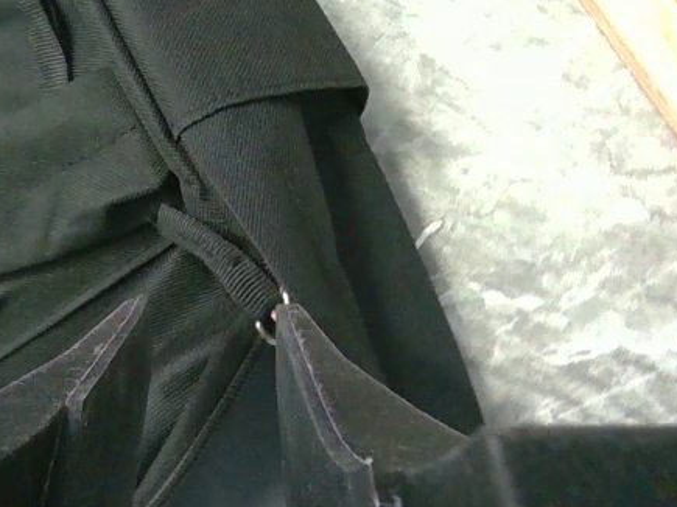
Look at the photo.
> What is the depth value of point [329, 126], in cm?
20.0 cm.
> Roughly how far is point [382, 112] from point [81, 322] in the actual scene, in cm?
13.5 cm.
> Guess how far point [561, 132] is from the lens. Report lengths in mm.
247 mm.
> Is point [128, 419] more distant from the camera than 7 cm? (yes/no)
Yes.
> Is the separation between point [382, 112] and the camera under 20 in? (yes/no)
Yes.
